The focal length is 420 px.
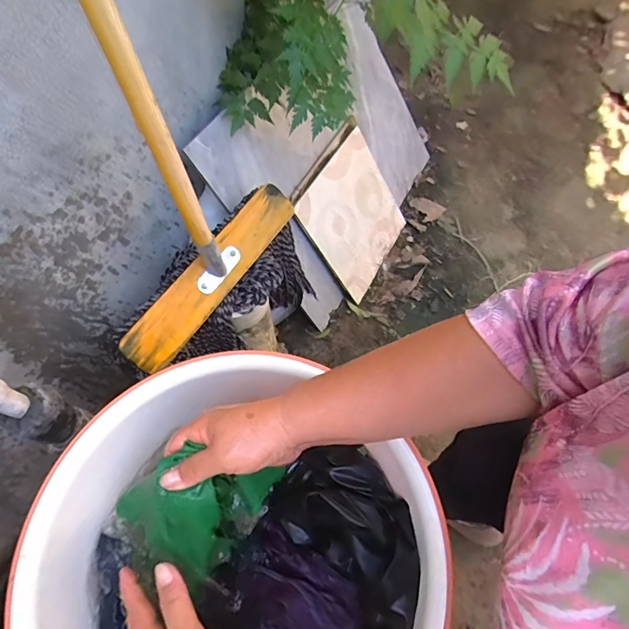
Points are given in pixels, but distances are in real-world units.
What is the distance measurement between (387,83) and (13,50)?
86.5cm

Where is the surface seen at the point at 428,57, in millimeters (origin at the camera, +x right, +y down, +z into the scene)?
(181, -407, 669)

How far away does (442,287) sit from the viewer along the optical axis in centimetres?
104.6

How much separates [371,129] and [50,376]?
3.007ft

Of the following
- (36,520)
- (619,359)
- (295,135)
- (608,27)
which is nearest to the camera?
(619,359)

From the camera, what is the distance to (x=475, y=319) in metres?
0.33

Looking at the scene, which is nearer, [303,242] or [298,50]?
[298,50]

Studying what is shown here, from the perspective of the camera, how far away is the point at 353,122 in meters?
0.99

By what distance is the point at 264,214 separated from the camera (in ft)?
2.34

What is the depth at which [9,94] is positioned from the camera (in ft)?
1.47

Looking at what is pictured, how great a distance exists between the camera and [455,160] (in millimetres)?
1250

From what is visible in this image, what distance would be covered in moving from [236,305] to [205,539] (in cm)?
38.0

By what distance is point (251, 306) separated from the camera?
670 mm

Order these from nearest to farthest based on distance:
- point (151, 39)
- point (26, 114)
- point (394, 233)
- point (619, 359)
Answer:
point (619, 359) < point (26, 114) < point (151, 39) < point (394, 233)

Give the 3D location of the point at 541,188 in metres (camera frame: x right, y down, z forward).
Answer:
(0.651, -0.362, 1.211)

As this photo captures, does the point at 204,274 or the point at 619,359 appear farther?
the point at 204,274

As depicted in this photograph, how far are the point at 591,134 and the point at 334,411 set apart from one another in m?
1.39

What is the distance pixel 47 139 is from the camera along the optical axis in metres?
0.51

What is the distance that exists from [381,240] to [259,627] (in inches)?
34.32

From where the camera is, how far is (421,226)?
1.13 meters

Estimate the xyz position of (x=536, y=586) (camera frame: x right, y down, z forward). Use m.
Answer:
(0.129, 0.158, 0.245)

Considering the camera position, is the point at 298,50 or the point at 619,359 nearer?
the point at 619,359

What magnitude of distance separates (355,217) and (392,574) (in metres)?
0.78
